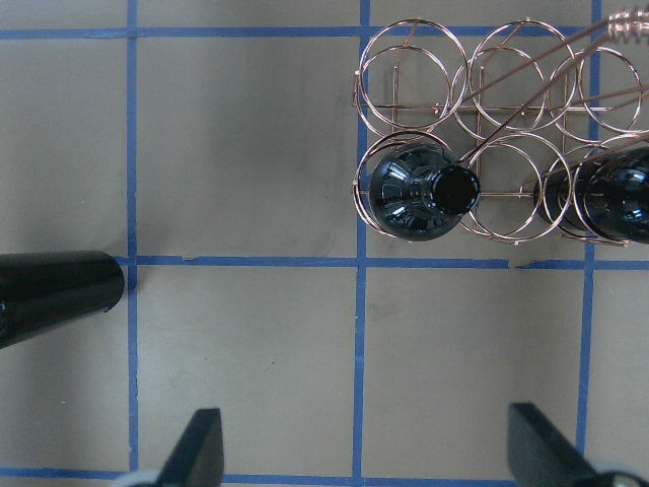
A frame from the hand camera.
The basket near (397, 108) sits 484 millimeters from the camera.
The depth of the surface at (437, 275) is 494 millimeters.
The surface at (383, 448) and the basket near (397, 108) are 363 millimeters apart.
The surface at (303, 232) has a depth from the camera of 496 millimeters.
The distance separating the surface at (113, 106) and the surface at (209, 59) is roughly 113 millimeters.
